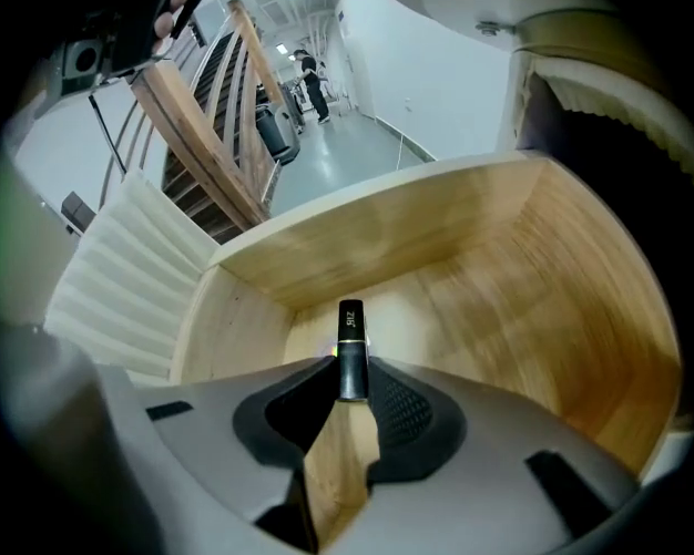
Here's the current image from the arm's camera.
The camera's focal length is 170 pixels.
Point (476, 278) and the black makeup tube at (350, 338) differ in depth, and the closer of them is the black makeup tube at (350, 338).
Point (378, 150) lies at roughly 139.3 cm from the camera.
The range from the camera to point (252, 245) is 8.9 cm.
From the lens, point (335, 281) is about 14.3 cm away.
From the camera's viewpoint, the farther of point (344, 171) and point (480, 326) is point (344, 171).
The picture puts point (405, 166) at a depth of 115.0 cm.
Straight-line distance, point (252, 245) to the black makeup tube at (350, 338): 8.6 cm.
